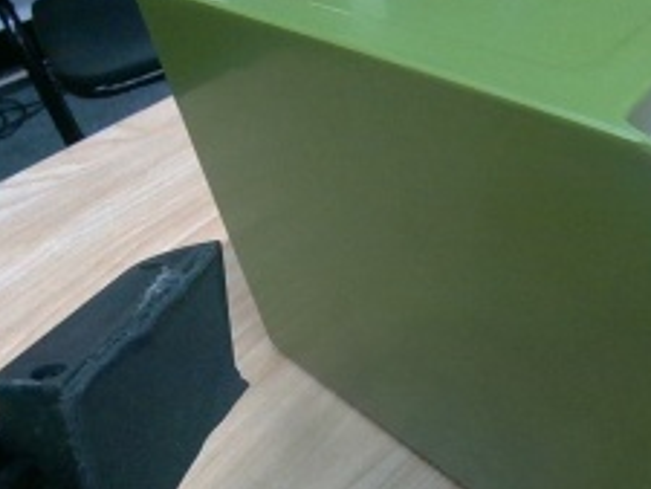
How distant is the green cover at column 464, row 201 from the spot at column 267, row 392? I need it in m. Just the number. 0.133
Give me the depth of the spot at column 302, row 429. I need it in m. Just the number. 0.200
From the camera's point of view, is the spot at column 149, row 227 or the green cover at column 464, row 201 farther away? spot at column 149, row 227
